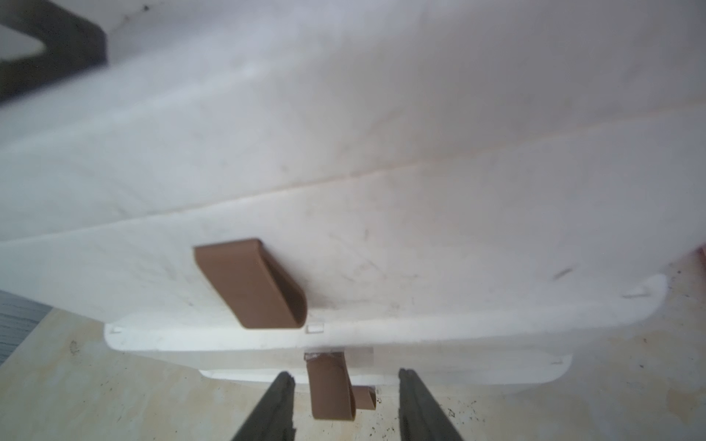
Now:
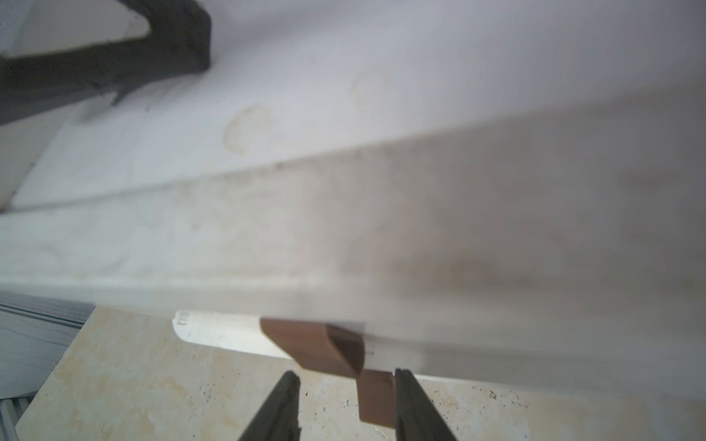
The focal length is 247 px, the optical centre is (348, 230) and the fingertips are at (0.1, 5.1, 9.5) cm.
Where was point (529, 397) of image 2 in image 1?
[484, 410]
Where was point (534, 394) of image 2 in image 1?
[488, 406]
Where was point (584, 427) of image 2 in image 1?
[538, 433]
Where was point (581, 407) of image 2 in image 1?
[532, 412]
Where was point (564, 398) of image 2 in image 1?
[516, 405]
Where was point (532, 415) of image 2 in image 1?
[490, 428]
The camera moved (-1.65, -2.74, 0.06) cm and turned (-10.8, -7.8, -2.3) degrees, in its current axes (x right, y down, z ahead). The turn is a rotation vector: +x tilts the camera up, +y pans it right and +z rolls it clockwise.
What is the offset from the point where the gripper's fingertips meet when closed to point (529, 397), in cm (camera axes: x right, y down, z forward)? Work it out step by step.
In image 1: (484, 410)
Lens distortion: small
Corrected for the turn = (484, 410) rotated by (10.8, 7.8, 2.3) degrees = (506, 363)
Disparity in y = 363 - 397 = -34 px
Pixels from centre = 363 - 230 = 133 px
Depth = (focal length * move down - pixels from centre * move ahead) / disparity = (247 * (-2.74) - 133 * 0.06) / (-34) = (-676.78 - 7.98) / (-34) = -684.76 / (-34) = 20.1 cm
Right of the camera: about 14.8 cm
Down from the camera: about 12.6 cm
Offset = (right, down, depth) - fingertips = (14.8, 12.6, 20.1) - (0.1, 5.1, 9.5) = (14.7, 7.5, 10.6) cm
If I closed now, would that point be between the fingertips? no
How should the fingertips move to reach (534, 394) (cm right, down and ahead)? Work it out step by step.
In image 1: (488, 406)
Lens distortion: small
Corrected for the turn = (488, 406) rotated by (10.8, 7.8, 2.3) degrees = (511, 360)
Disparity in y = 360 - 394 = -34 px
Pixels from centre = 360 - 230 = 130 px
Depth = (focal length * move down - pixels from centre * move ahead) / disparity = (247 * (-2.74) - 130 * 0.06) / (-34) = (-676.78 - 7.8) / (-34) = -684.58 / (-34) = 20.1 cm
Right of the camera: about 15.2 cm
Down from the camera: about 12.4 cm
Offset = (right, down, depth) - fingertips = (15.2, 12.4, 20.1) - (0.1, 5.1, 9.5) = (15.1, 7.3, 10.6) cm
If I closed now, would that point be between the fingertips? no
